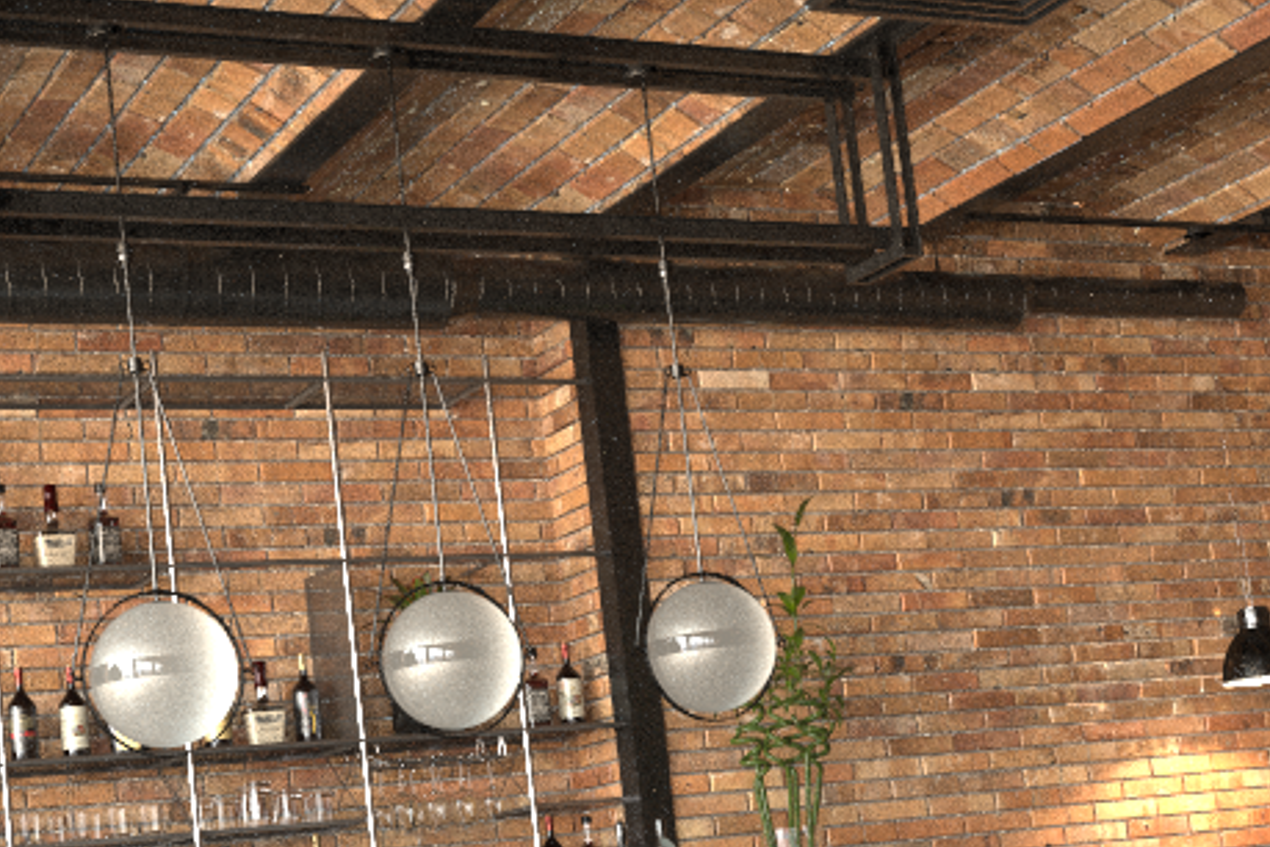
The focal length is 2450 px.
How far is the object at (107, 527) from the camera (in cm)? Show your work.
Edges: (105, 486), (105, 569)
Real size ≈ 25.4 cm
Apparent size = 569 - 486 = 83 px
Depth = focal length · real size / apparent size = 2450 · 25.4 / 83 = 749.8 cm
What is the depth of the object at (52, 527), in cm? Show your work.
Edges: (52, 483), (52, 573)
Real size ≈ 27.6 cm
Apparent size = 573 - 483 = 90 px
Depth = focal length · real size / apparent size = 2450 · 27.6 / 90 = 751.3 cm
